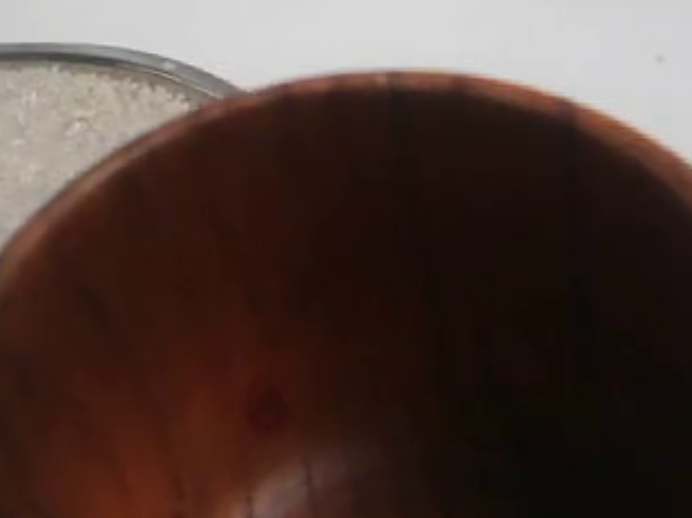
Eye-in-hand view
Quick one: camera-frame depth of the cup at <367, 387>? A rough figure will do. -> 13 centimeters.
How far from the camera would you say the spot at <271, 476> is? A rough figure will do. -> 13 centimeters.
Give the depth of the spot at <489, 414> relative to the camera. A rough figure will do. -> 13 centimeters.
